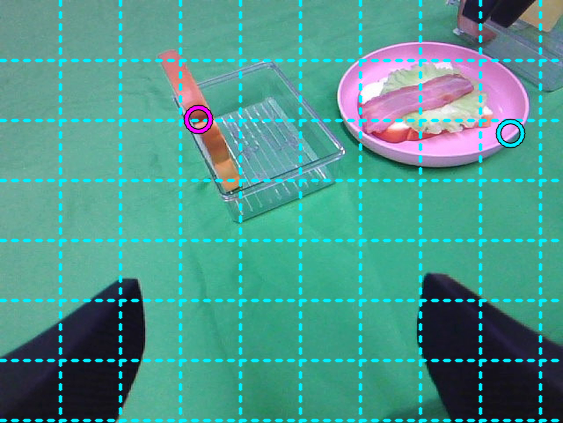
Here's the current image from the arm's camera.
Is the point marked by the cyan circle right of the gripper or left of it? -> Right, judging by the image.
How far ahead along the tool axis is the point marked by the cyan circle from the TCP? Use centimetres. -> The point marked by the cyan circle: 35.1 centimetres.
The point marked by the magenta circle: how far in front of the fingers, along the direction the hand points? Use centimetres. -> Around 29.2 centimetres to go.
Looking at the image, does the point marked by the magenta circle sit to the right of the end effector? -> no
